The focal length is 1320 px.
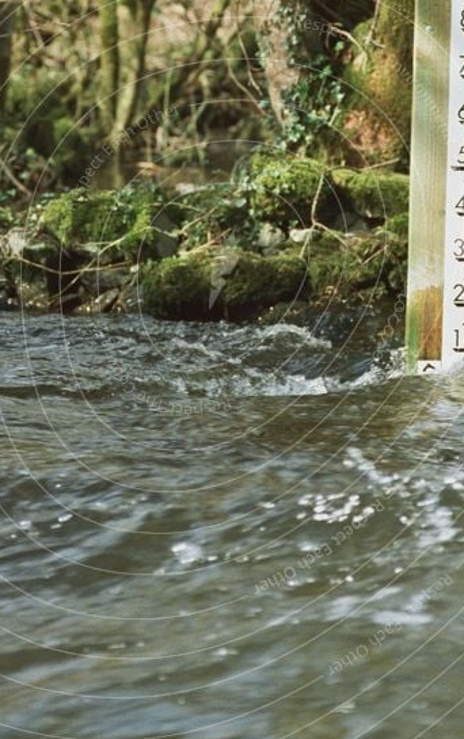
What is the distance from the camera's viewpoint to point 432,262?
24.9 ft

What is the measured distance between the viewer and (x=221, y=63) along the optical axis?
53.8 ft

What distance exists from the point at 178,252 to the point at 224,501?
445 centimetres

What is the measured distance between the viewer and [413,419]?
22.5ft

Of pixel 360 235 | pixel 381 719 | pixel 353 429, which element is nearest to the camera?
pixel 381 719

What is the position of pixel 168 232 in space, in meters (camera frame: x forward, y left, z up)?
(10.10, 0.48, 1.05)

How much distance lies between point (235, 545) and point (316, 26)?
6.57 meters

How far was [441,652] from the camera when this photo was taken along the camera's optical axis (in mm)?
4571

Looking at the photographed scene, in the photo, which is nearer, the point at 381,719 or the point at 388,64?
the point at 381,719

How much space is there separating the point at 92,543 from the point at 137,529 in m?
0.20

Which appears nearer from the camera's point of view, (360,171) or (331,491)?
(331,491)

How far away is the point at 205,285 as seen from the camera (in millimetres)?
9348

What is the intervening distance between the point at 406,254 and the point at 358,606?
16.6ft

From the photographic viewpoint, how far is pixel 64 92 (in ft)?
53.0

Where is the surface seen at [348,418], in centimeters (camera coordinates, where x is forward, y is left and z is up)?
(694, -61, -25)

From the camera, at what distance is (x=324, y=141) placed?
35.1 feet

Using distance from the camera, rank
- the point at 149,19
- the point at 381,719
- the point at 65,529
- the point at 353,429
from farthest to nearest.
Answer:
the point at 149,19
the point at 353,429
the point at 65,529
the point at 381,719

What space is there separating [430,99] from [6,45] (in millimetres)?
6140

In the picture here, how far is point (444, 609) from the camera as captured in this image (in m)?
4.86

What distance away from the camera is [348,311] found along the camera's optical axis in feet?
30.4

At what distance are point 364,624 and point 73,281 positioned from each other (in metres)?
5.72

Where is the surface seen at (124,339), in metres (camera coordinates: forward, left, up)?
(8.83, 0.72, 0.20)

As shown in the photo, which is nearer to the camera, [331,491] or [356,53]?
[331,491]
